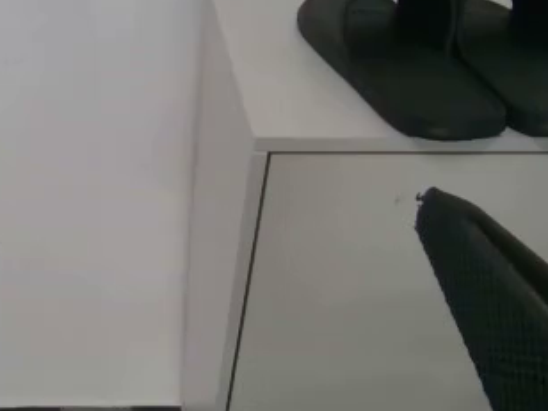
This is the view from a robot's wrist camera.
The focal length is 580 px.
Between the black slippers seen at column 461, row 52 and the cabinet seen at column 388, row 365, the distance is twenty-three centimetres.
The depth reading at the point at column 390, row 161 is thirty-four centimetres.
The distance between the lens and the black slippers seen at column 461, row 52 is forty centimetres.
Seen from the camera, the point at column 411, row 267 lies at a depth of forty centimetres.
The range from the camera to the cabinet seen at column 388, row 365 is forty-seven centimetres.
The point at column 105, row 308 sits seventy-four centimetres from the camera.
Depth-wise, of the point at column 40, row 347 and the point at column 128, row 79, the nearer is the point at column 128, row 79.
